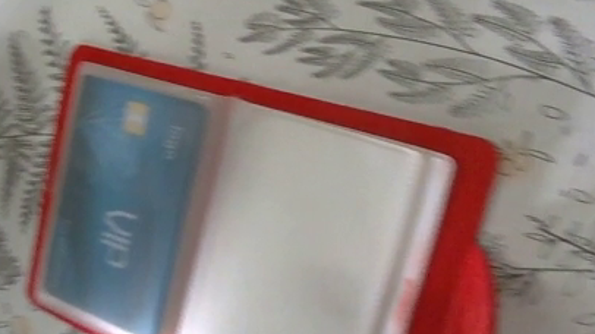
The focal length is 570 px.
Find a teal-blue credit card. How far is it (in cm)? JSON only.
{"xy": [135, 141], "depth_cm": 20.1}
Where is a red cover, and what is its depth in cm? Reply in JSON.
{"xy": [453, 312], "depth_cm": 16.3}
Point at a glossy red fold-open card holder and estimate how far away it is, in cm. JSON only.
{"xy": [268, 243], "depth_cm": 18.2}
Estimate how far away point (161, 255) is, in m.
0.198
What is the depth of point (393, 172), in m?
0.166
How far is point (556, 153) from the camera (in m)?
0.154
